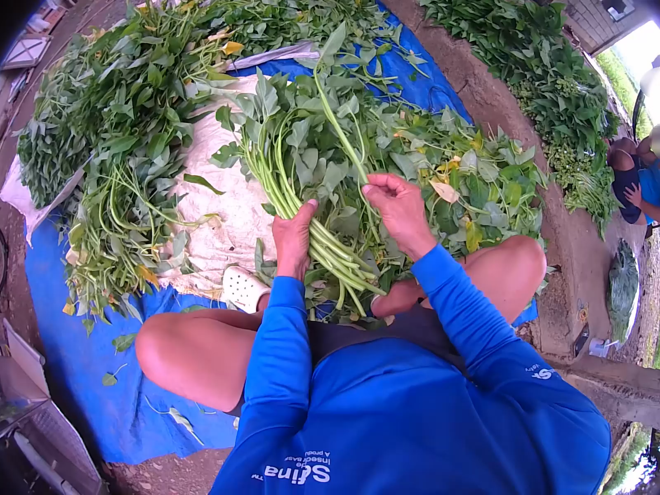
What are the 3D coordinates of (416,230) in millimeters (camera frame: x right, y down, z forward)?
(128, -25, 361)

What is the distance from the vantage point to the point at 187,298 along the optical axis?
701 millimetres

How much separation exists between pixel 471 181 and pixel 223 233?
0.753 meters

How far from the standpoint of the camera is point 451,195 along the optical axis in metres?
0.626

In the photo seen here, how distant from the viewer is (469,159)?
65.6 centimetres

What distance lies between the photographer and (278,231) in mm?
475

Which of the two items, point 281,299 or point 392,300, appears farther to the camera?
point 392,300

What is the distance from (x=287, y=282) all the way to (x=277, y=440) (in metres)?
0.256

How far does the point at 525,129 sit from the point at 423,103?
438mm

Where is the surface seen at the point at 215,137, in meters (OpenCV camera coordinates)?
(-0.417, -0.401, 0.797)

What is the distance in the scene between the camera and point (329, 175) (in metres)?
0.587

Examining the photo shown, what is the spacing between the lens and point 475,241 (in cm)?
61.9

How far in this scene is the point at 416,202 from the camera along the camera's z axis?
14.58 inches

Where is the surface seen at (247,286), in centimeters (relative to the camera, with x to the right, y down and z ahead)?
(-23.8, 11.2, 70.3)

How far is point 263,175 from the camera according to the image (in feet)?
1.638

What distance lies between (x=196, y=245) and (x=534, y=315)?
1.368 meters

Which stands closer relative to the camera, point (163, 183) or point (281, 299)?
point (281, 299)

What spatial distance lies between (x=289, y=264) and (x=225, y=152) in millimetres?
367

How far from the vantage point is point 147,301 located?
690 mm

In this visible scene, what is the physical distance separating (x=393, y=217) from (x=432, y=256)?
0.086 meters
